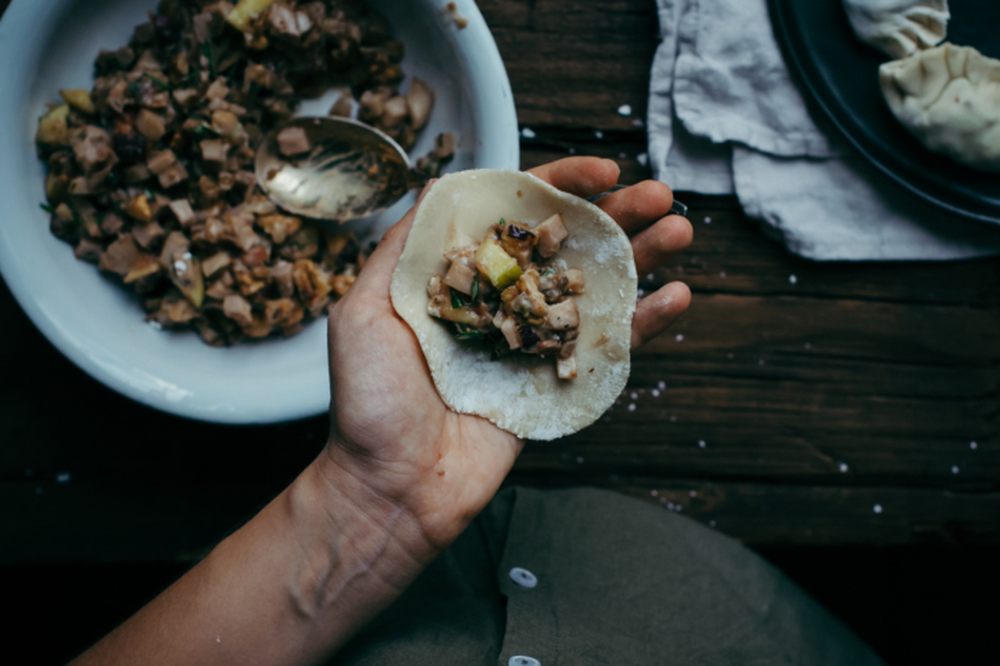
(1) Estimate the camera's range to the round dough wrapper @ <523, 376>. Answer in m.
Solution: 0.248 m or so.
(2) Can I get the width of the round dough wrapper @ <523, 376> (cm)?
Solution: Something like 8.2 cm.
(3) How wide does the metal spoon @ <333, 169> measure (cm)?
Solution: Around 4.1 cm, I'd say.
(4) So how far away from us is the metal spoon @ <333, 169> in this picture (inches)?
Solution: Roughly 10.7 in from the viewpoint.
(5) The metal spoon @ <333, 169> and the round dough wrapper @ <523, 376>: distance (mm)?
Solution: About 113 mm.
